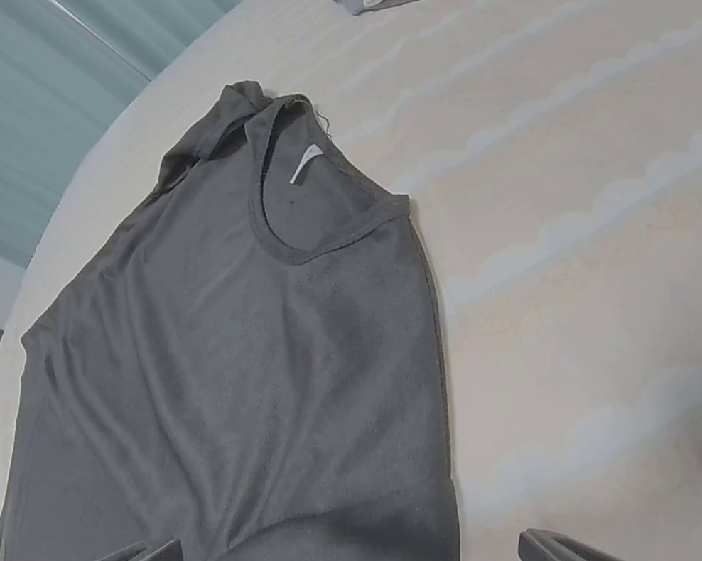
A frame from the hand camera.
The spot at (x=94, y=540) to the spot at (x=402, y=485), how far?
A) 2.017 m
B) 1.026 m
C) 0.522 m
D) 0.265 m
D) 0.265 m
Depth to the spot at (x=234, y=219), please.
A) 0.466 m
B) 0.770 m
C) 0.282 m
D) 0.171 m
C) 0.282 m
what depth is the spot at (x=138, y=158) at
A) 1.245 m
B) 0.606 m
B) 0.606 m
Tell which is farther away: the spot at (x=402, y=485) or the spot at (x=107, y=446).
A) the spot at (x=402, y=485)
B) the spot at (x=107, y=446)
B) the spot at (x=107, y=446)
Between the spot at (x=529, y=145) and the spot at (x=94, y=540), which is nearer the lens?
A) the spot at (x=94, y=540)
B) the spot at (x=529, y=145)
B) the spot at (x=529, y=145)
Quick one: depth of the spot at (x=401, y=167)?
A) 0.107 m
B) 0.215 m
B) 0.215 m
